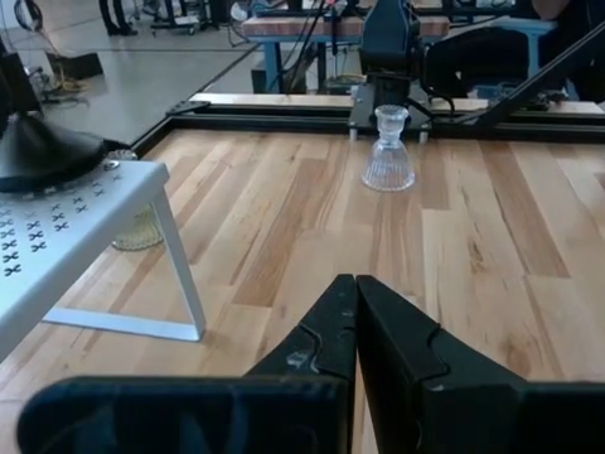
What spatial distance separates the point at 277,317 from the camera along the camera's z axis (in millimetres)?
354

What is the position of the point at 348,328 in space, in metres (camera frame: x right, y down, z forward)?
(0.008, 0.019, 0.074)

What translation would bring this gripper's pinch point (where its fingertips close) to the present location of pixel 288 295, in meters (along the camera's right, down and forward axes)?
(-0.027, 0.042, 0.265)

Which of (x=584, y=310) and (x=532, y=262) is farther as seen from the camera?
(x=532, y=262)

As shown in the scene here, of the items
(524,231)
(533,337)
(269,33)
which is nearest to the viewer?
(533,337)

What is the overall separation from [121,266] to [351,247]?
0.779 feet

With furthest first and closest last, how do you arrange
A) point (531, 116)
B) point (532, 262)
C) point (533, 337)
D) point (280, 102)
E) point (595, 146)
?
point (280, 102)
point (531, 116)
point (595, 146)
point (532, 262)
point (533, 337)

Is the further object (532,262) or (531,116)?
(531,116)

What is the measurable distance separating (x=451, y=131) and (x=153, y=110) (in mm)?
3013

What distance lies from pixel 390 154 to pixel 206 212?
0.239m

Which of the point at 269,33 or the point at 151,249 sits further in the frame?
the point at 269,33

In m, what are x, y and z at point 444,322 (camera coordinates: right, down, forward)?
(0.119, 0.079, 0.335)

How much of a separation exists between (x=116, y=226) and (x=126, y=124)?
3117 millimetres

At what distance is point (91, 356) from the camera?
0.332m

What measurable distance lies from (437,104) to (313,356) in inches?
28.52

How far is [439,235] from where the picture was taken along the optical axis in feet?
1.420

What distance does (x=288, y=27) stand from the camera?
1636mm

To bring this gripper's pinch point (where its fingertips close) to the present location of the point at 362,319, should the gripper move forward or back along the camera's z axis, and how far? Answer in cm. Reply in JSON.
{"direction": "back", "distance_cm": 2.2}

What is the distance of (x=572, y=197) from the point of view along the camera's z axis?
47.4 centimetres

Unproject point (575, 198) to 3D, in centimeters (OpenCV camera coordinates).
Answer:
(32.5, -3.4, 47.1)

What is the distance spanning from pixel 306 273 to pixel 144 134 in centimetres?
41.8

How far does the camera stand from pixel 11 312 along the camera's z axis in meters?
0.162

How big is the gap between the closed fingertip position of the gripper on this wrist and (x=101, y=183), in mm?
189

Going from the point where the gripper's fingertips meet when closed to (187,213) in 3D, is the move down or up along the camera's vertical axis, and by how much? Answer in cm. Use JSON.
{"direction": "up", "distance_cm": 3.6}

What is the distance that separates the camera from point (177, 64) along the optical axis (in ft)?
13.974

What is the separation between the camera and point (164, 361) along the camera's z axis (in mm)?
324

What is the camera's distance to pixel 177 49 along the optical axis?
15.319ft
